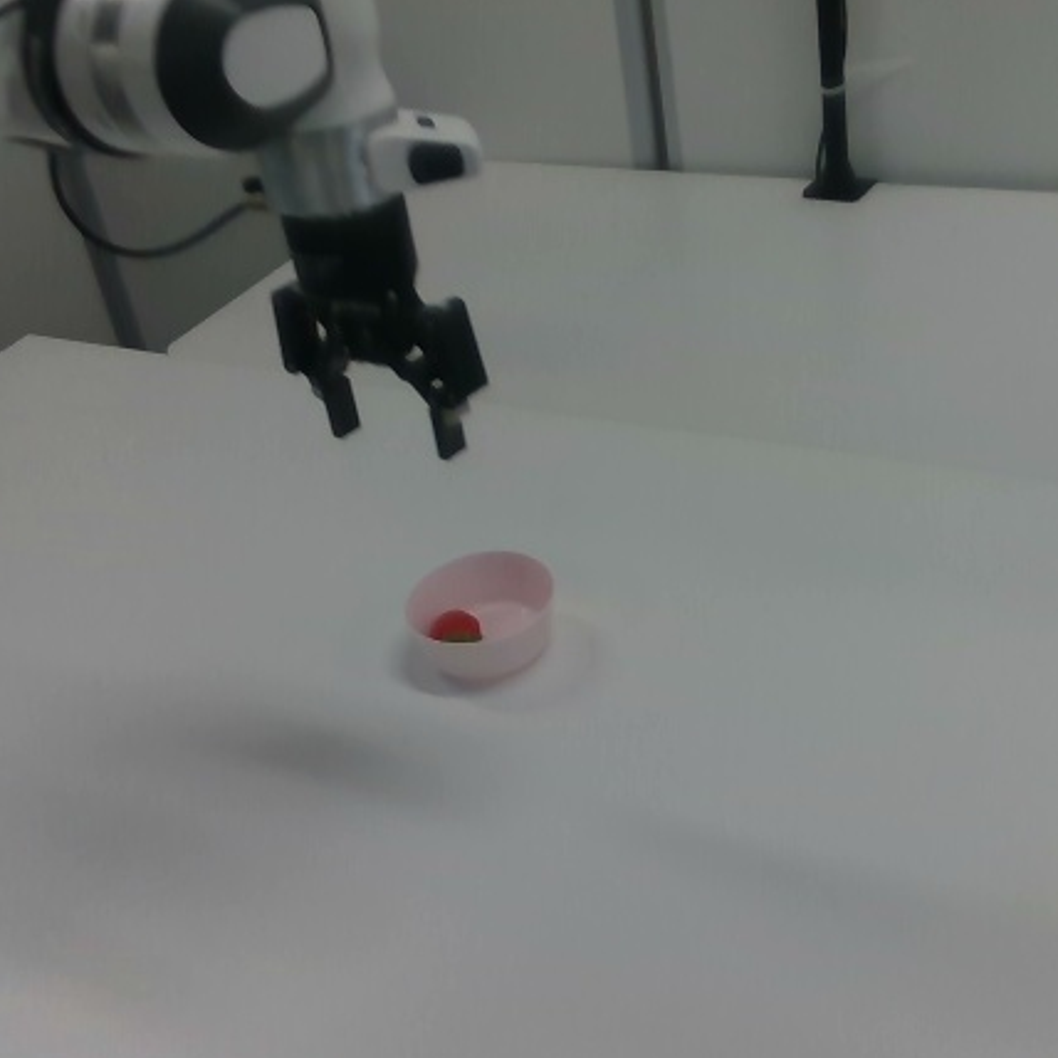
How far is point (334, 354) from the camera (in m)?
0.952
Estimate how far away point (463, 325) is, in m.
0.909
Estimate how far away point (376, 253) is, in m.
0.887
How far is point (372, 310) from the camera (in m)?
0.919
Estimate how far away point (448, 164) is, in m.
0.874
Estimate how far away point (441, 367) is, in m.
0.907
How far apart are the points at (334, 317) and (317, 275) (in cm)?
4.8
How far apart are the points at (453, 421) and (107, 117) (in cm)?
27.2
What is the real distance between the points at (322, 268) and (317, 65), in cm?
13.2
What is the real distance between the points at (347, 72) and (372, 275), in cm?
11.8
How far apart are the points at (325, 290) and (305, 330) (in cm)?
8.8
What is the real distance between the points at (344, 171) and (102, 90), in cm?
14.1
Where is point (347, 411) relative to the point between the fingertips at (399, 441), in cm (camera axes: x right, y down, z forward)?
-3.7, -2.0, 1.8
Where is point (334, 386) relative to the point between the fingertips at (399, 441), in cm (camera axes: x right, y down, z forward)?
-4.3, -3.6, 0.4
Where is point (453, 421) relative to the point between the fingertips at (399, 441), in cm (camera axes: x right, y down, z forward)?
4.1, -1.1, -4.5
